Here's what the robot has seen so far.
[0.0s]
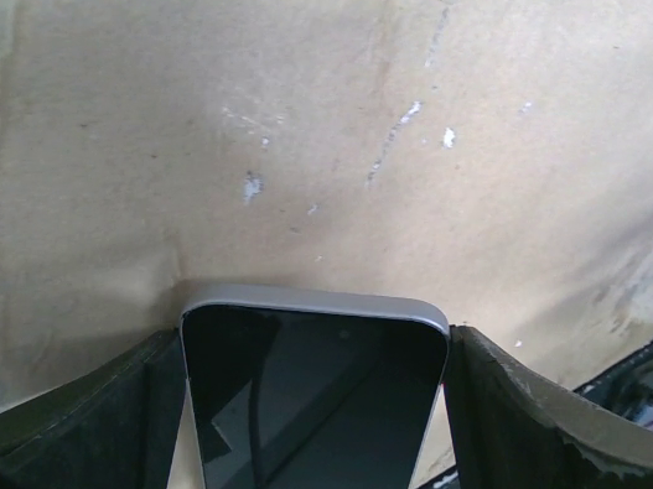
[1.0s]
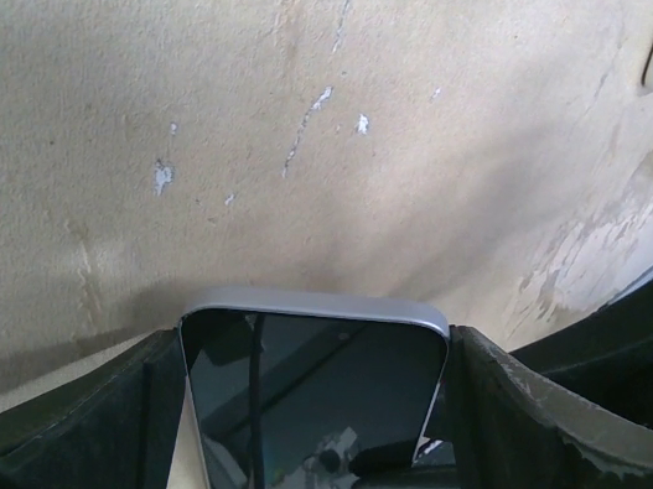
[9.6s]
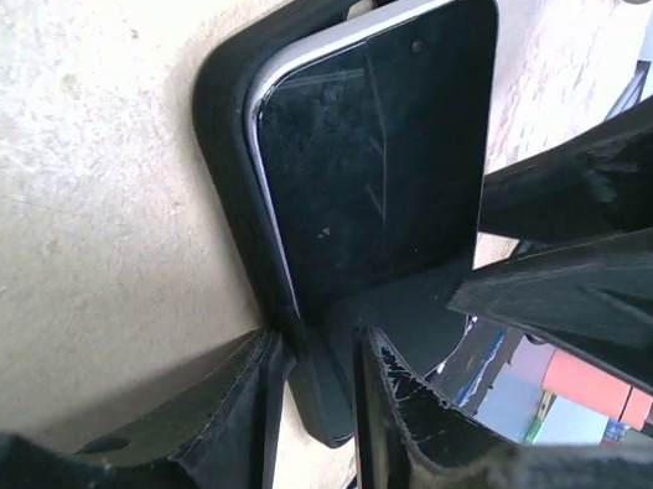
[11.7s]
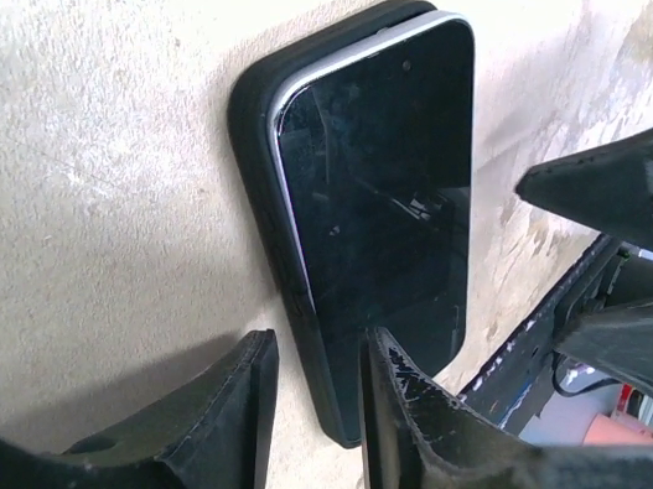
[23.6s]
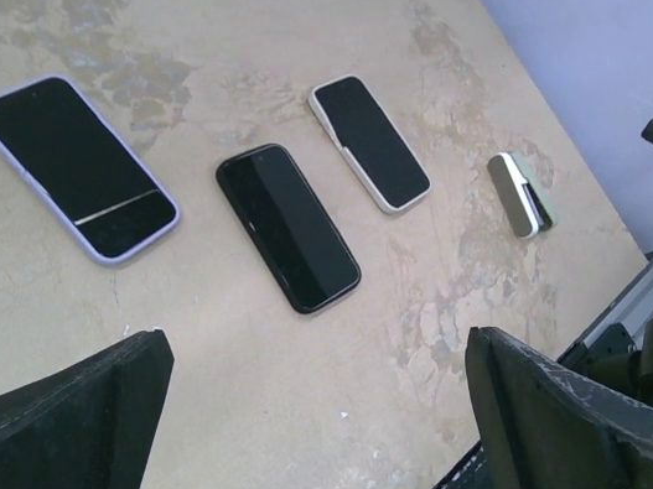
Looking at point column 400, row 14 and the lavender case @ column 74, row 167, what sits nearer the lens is the lavender case @ column 74, row 167.
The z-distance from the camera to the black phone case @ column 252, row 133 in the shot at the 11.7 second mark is 121 millimetres.
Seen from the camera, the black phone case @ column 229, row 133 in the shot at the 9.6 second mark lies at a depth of 102 millimetres.
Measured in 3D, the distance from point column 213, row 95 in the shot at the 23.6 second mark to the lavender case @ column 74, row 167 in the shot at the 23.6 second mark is 148 millimetres.
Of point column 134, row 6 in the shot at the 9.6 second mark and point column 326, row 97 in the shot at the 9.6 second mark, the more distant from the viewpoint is point column 326, row 97 in the shot at the 9.6 second mark.
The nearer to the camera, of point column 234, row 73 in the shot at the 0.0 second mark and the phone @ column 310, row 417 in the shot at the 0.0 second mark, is point column 234, row 73 in the shot at the 0.0 second mark.
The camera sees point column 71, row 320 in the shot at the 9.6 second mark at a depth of 98 millimetres.
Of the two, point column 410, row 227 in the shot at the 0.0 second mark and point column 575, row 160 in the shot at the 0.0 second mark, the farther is point column 575, row 160 in the shot at the 0.0 second mark.
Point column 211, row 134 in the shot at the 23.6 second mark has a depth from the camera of 477 millimetres.
